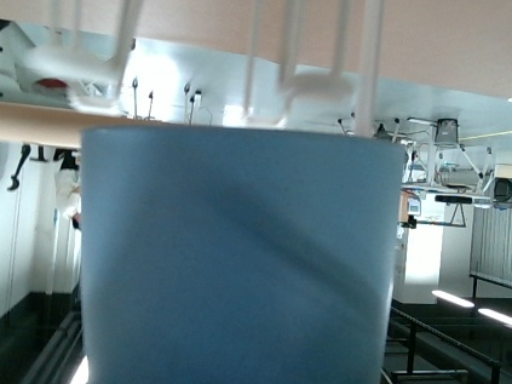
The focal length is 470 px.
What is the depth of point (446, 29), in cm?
48.8
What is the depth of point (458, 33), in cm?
49.7
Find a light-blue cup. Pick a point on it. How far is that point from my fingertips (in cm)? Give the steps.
Where the fingertips would meet: at (245, 356), depth ≈ 16.4 cm
Light-blue cup: at (235, 294), depth ≈ 8.9 cm
Forward = object depth - fingertip depth = 8.9 - 16.4 = -7.5 cm
Right of the fingertips ≈ 0.3 cm
Down from the fingertips ≈ -4.0 cm
Distance = √(forward² + right² + down²) = √((-7.5)² + 0.3² + (-4.0)²) = 8.5 cm
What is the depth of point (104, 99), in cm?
25.7
